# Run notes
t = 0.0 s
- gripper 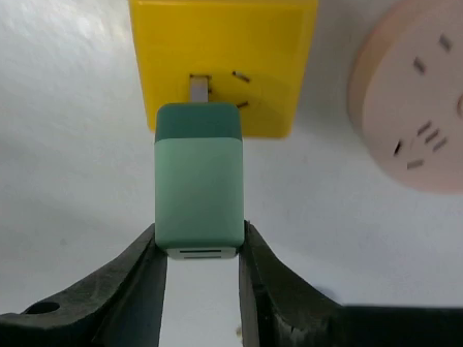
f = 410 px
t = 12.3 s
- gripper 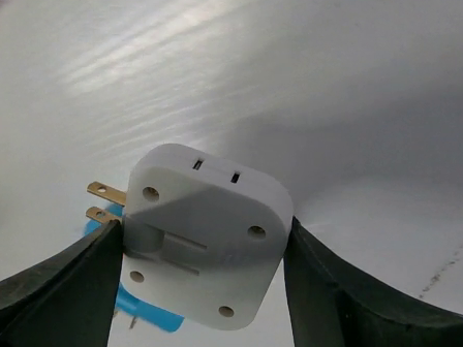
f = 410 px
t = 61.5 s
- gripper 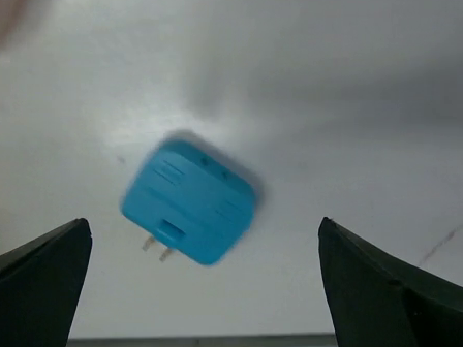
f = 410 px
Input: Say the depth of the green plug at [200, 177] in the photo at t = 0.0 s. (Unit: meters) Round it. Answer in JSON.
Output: {"estimate_m": 0.12}
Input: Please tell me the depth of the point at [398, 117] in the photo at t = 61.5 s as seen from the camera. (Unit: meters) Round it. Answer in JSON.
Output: {"estimate_m": 0.19}
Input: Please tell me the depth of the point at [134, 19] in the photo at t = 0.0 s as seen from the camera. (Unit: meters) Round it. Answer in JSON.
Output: {"estimate_m": 0.12}
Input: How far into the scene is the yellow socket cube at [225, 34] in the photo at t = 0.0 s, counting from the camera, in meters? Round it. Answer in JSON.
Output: {"estimate_m": 0.12}
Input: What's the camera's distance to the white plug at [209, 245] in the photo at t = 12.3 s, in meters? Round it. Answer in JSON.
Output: {"estimate_m": 0.13}
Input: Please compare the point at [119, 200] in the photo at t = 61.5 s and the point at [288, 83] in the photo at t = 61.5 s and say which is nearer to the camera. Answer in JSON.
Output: {"estimate": "point at [288, 83] in the photo at t = 61.5 s"}
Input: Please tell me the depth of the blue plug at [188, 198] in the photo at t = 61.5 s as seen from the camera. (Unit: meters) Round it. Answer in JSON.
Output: {"estimate_m": 0.21}
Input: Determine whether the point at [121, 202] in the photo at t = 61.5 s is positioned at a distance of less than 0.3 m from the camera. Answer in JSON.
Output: {"estimate": true}
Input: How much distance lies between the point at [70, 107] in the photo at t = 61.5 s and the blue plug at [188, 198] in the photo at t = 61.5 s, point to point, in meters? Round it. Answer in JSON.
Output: {"estimate_m": 0.08}
